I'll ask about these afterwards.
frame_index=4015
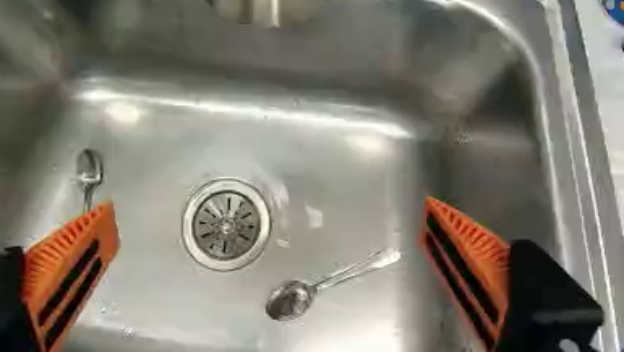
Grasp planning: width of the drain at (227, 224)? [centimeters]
~11 centimetres
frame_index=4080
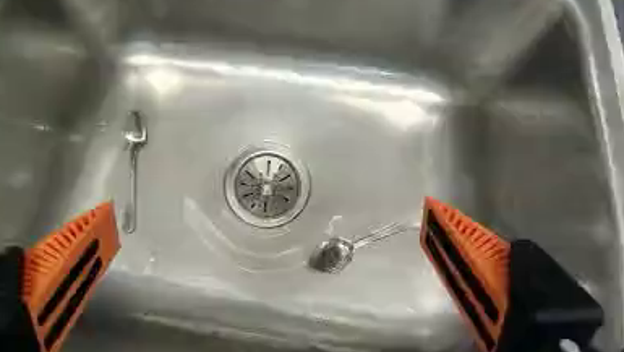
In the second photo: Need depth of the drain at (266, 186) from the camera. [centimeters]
~51 centimetres
